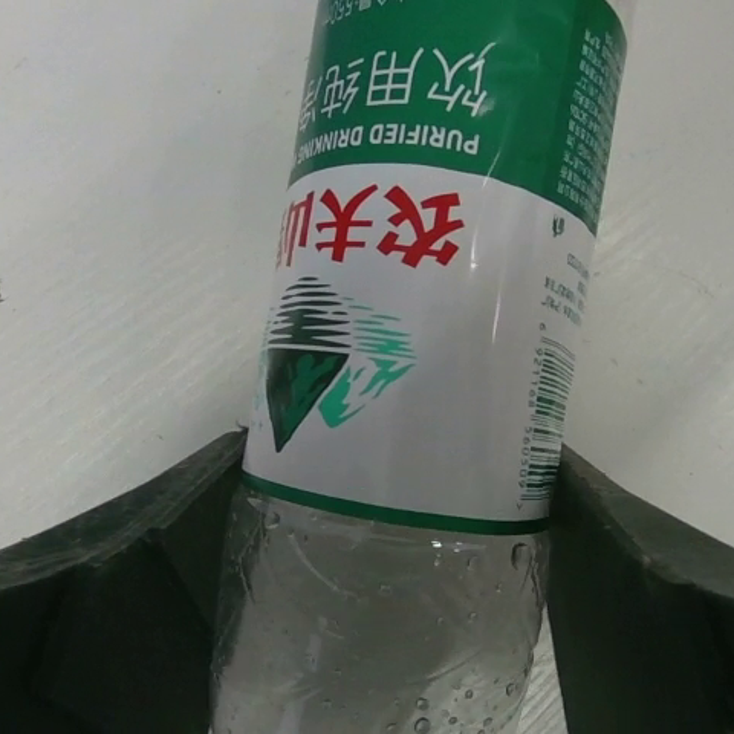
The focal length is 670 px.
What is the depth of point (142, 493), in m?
0.103
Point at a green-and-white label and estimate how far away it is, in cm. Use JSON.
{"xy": [459, 90], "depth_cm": 10.6}
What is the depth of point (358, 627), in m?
0.106
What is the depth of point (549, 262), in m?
0.112
